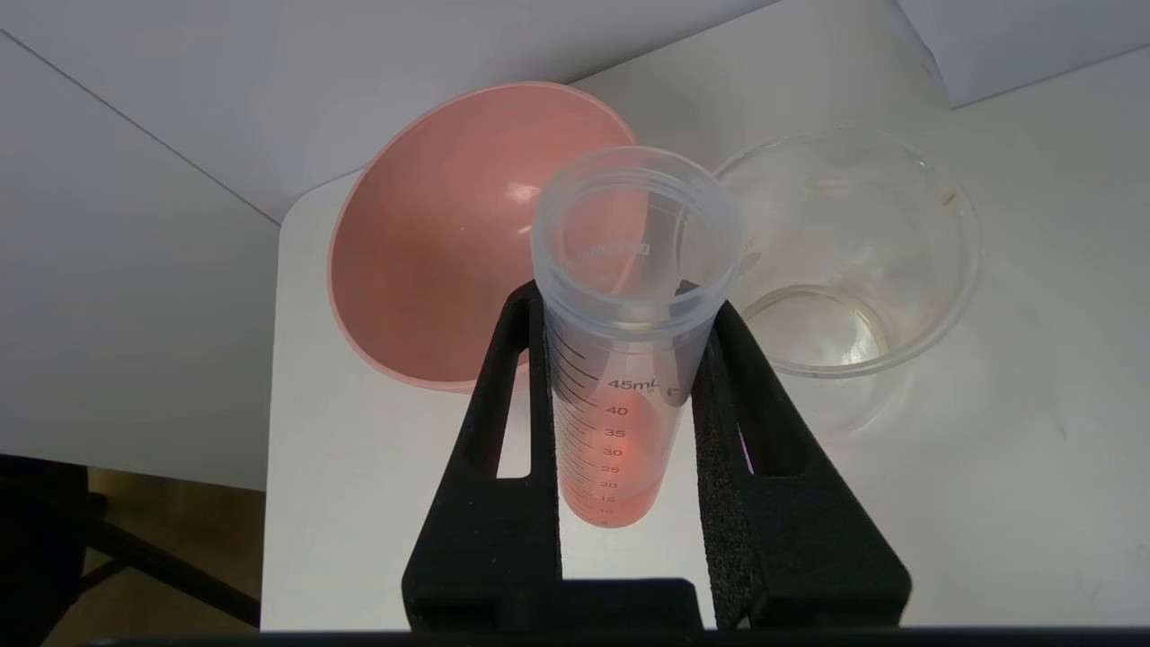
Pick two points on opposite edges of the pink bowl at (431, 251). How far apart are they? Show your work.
True size: about 14.6 cm
Edge pixels: (365, 357), (547, 83)
Size in pixels = sqrt((547 - 365)^2 + (357 - 83)^2) = 329 px
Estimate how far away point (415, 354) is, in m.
0.266
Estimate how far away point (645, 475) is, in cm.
13.5
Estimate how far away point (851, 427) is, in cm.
24.0
